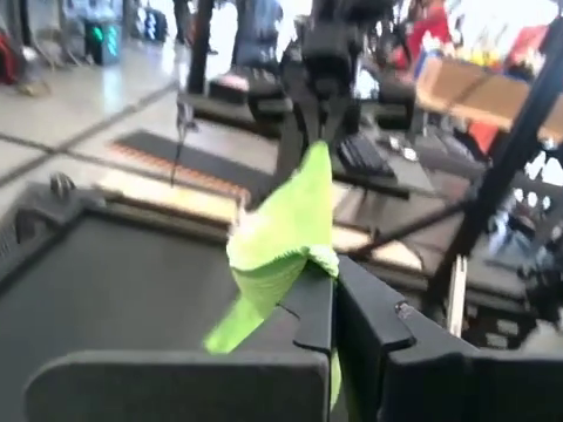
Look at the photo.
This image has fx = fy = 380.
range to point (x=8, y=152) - 256.4 centimetres
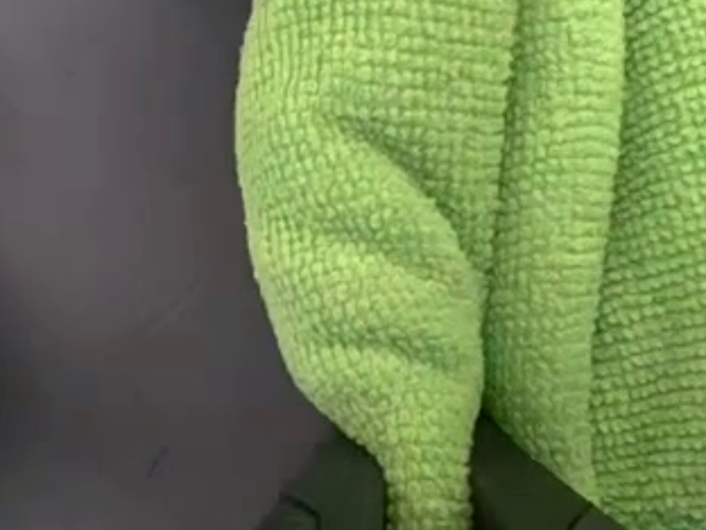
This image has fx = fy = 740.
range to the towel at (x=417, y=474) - 8.2 centimetres
